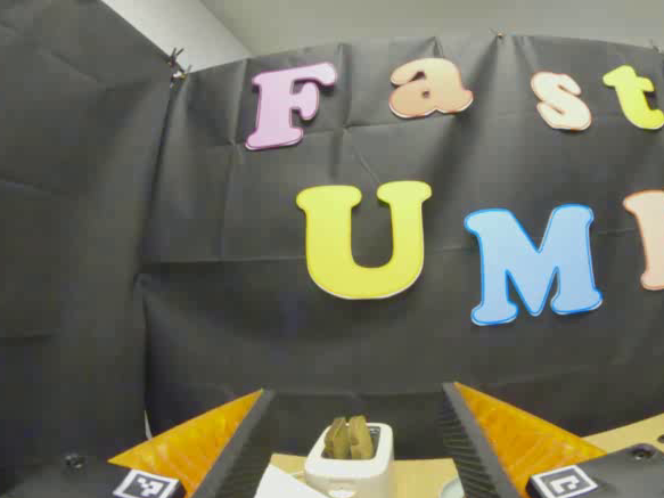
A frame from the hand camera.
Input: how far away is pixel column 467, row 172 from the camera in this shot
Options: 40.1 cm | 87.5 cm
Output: 87.5 cm
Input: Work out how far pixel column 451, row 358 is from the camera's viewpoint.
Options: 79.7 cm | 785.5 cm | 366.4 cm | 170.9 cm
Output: 79.7 cm
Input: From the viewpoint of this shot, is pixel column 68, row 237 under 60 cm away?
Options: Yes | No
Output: No
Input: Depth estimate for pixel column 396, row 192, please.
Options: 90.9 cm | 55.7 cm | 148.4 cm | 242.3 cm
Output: 90.9 cm
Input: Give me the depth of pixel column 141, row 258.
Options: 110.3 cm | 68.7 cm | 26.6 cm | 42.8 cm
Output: 110.3 cm
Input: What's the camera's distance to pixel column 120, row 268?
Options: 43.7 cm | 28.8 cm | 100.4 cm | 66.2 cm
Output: 100.4 cm
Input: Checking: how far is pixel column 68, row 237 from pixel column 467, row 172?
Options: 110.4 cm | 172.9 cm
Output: 110.4 cm
